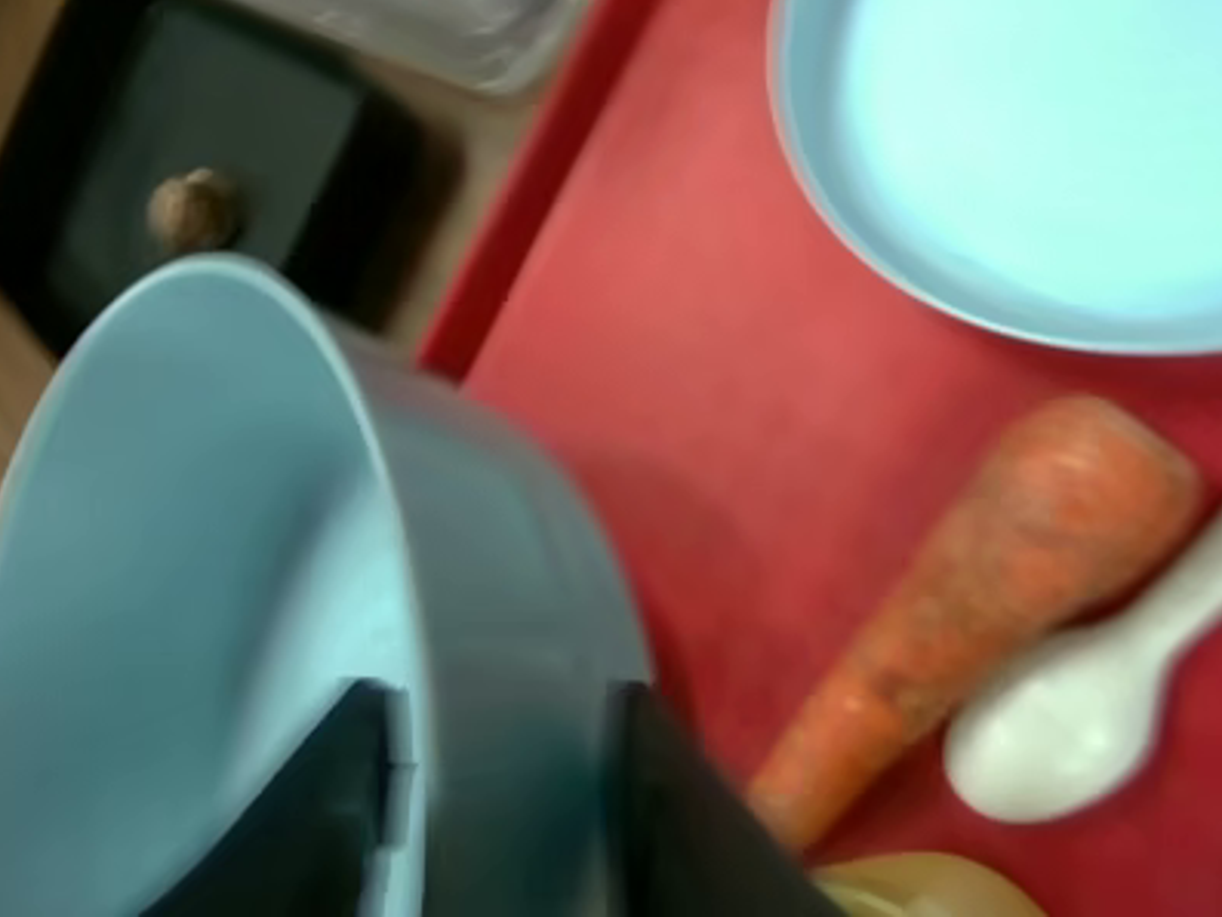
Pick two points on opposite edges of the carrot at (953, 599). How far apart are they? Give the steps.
True size ≈ 11.3 cm
Edges: (776, 744), (1156, 435)
Size in the image = √((1156 − 776)² + (744 − 435)²) = 490 px
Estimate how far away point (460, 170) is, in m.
0.38
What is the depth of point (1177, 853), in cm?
21.0
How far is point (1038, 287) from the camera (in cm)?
24.3
